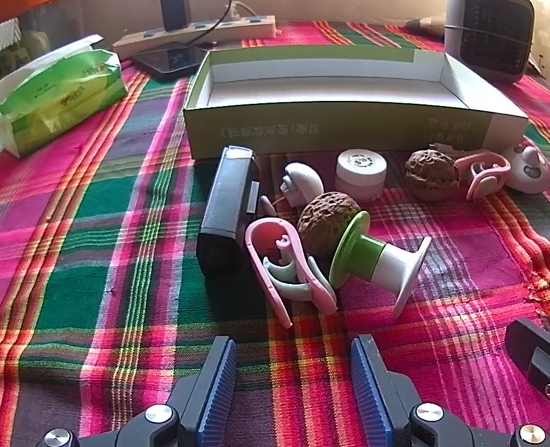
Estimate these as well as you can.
From the viewpoint of this photo, the spot at (96,152) is 24.6 cm away.
From the viewpoint of this photo, the spot at (520,422) is 9.1 cm away.
From the viewpoint of this photo, the spot at (411,205) is 18.3 cm away.
